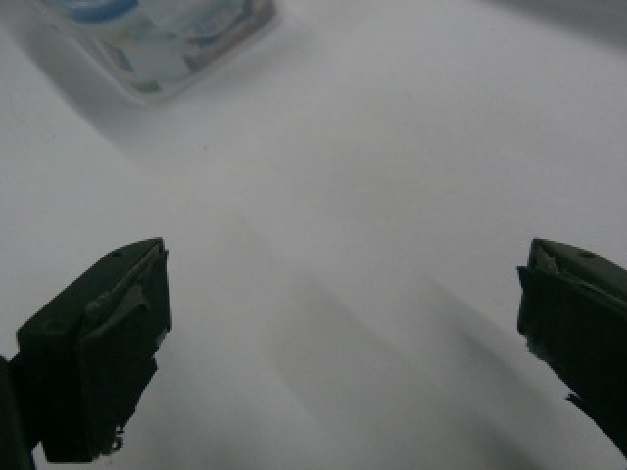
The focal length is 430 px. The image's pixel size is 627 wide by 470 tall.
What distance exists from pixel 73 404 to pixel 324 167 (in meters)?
0.112

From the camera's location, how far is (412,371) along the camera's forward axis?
0.118m

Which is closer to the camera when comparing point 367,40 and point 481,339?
point 481,339

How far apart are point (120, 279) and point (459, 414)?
0.296ft

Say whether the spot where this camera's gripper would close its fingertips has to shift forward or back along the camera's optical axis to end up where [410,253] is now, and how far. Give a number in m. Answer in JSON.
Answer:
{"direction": "forward", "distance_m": 0.022}

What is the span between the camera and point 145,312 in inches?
3.11

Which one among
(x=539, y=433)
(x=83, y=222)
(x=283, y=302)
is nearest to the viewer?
(x=539, y=433)

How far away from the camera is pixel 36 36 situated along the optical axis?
0.703 feet

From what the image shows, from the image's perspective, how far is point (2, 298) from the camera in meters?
0.145

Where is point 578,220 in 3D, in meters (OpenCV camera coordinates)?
(0.082, -0.005, 0.132)

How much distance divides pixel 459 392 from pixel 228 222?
0.090 m

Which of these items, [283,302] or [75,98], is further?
[75,98]

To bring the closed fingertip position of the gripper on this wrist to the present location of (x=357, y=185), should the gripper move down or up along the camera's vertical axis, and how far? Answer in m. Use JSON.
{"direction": "up", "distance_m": 0.024}

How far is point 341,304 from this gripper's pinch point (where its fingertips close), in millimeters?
23

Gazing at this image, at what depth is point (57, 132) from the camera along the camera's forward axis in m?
0.180

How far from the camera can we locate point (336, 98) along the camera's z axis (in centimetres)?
16.9

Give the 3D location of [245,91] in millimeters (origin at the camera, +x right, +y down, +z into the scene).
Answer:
(-28, -60, 177)

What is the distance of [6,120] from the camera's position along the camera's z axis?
188mm

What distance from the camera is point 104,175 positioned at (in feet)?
0.542

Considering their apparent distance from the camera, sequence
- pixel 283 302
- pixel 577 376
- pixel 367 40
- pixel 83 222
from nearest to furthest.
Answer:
pixel 577 376, pixel 283 302, pixel 83 222, pixel 367 40

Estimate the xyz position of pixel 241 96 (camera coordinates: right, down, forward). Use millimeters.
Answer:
(-30, -57, 176)

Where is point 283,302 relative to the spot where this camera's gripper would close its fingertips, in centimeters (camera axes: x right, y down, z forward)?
(-1.7, 1.5, 2.0)

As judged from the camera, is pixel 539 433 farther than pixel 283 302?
No

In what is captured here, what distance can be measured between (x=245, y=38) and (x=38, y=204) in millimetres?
113

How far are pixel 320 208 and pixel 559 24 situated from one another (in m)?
0.125

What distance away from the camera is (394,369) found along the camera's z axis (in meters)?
0.119

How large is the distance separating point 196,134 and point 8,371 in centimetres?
12.4
